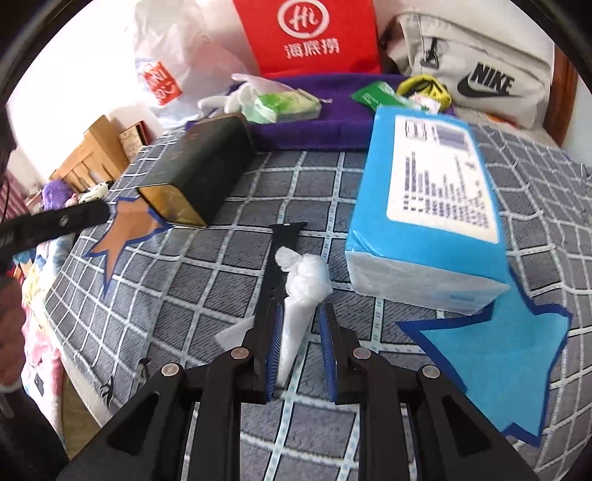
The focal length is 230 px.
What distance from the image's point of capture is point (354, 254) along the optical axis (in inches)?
4.06

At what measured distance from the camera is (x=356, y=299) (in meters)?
0.144

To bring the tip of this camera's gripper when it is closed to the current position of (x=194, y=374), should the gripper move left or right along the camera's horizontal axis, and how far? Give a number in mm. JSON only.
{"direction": "left", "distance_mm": 39}

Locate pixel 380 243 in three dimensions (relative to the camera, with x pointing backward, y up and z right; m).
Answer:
(-0.099, 0.004, 0.036)

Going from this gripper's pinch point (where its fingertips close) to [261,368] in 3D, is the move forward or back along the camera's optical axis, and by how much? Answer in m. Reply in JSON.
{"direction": "back", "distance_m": 0.059}

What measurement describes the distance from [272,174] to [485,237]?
201mm

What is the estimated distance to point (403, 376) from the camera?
0.067 metres

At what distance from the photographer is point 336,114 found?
272 mm

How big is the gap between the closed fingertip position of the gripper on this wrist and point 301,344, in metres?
0.022

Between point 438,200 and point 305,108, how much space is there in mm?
222

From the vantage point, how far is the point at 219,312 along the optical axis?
15.8 centimetres

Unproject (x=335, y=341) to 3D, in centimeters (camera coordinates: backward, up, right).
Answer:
(-8.5, -3.6, 1.4)

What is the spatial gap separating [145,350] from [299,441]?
14.4cm

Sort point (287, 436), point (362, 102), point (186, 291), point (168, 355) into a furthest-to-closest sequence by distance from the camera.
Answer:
point (362, 102) > point (186, 291) > point (168, 355) > point (287, 436)

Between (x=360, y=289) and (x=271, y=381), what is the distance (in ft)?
0.277

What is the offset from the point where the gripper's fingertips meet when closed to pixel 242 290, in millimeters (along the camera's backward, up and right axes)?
(-36, 8, -45)

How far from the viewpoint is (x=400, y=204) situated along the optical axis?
0.107m

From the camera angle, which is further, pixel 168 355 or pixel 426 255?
pixel 168 355

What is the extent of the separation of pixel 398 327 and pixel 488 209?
0.294 ft

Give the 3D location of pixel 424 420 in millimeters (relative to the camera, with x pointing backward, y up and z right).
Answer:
(-46, -50, 37)

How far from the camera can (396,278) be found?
109mm

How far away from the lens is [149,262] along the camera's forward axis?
0.201 metres

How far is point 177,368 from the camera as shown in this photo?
0.062 metres

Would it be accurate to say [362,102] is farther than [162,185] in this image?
Yes

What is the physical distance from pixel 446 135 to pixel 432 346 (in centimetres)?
14.8

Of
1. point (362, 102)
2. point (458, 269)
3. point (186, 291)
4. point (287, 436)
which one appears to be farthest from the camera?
point (362, 102)

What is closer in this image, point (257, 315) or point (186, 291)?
point (257, 315)
